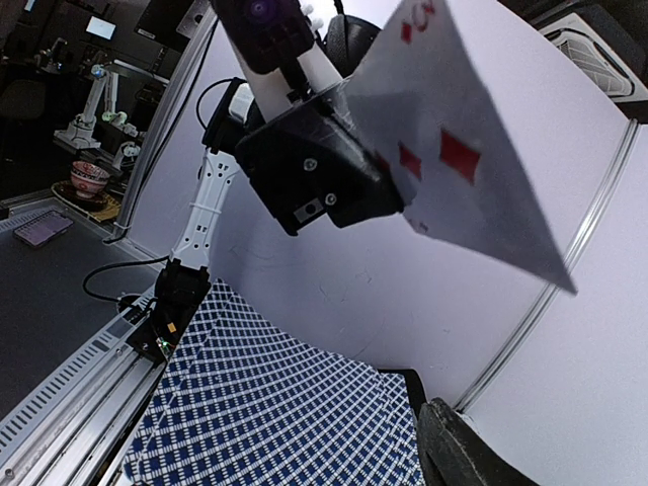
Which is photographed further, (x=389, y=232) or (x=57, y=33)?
(x=57, y=33)

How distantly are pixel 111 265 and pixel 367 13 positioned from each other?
765 mm

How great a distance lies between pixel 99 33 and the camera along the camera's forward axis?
3.025m

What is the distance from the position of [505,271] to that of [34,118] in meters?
2.470

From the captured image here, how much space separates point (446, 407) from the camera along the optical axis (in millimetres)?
82

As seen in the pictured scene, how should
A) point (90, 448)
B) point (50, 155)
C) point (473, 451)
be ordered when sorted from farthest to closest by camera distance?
point (50, 155)
point (90, 448)
point (473, 451)

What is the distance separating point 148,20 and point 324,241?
2.289 feet

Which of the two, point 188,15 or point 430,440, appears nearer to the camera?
point 430,440

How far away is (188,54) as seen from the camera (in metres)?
0.626

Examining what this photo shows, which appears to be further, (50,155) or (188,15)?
(50,155)

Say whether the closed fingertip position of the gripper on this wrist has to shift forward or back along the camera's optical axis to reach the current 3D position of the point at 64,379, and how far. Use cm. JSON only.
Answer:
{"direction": "forward", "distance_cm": 26.3}

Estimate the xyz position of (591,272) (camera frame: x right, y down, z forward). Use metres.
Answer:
(0.645, 0.076, 0.662)

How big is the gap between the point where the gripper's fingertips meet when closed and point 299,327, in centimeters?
74.4

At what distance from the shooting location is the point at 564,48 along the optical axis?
188.1 centimetres

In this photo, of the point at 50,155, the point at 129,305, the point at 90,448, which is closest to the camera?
the point at 90,448

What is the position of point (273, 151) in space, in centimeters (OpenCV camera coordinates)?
(-2.6, -4.5, 16.9)

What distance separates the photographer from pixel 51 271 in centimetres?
51.1

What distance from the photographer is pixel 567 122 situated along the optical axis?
66.6 cm

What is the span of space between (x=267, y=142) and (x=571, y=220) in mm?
864

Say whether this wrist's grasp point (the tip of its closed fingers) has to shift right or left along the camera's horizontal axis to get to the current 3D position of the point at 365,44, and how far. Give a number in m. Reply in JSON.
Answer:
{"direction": "right", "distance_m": 0.028}

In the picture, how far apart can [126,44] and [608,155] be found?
15.276 ft

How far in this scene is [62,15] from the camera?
2372 mm

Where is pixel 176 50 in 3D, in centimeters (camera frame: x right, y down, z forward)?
(-39.0, -50.0, 75.1)

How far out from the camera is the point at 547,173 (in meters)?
0.702

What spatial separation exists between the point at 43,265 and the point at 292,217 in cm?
61.3

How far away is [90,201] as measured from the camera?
762 millimetres

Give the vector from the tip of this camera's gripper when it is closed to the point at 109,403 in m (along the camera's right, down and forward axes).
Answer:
(-0.297, 0.170, 0.280)
